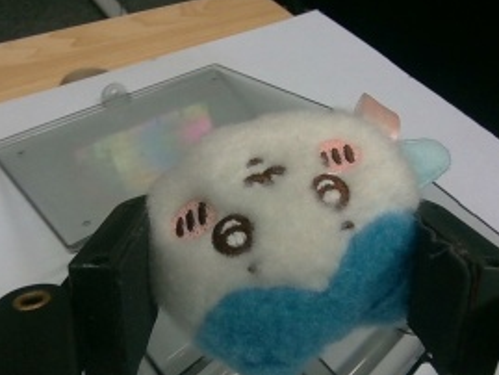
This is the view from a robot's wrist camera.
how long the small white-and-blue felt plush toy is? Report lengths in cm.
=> 7.9 centimeters.
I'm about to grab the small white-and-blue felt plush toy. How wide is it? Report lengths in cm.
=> About 4.5 centimeters.
